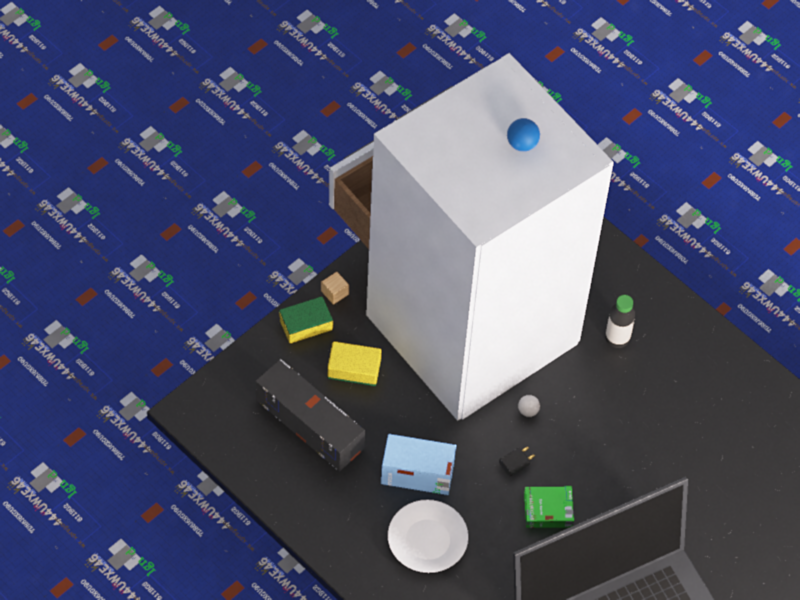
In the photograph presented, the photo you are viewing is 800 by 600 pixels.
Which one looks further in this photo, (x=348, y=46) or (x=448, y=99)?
(x=348, y=46)

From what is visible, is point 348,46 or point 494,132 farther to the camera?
point 348,46

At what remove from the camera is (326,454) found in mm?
4510

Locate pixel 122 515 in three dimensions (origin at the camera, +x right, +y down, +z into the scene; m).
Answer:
(-0.587, 0.456, 5.213)

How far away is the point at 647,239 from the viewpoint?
562.2 centimetres

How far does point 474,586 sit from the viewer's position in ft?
14.460

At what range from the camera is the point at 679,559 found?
14.553 feet

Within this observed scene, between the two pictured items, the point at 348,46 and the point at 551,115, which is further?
the point at 348,46

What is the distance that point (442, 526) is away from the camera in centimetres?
446.3

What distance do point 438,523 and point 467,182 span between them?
68.5 centimetres

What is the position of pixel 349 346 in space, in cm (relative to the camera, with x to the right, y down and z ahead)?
(-9.5, 8.7, 461.3)

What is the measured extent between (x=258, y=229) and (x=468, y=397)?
1214mm

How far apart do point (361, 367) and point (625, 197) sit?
4.241ft

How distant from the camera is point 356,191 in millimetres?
4613

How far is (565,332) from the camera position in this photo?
180.97 inches

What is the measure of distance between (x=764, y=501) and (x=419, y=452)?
642 mm

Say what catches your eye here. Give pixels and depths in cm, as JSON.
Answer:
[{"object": "ball", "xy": [529, 406], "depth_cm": 456.2}, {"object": "box", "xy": [548, 507], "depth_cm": 446.5}]

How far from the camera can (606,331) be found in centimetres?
467.0
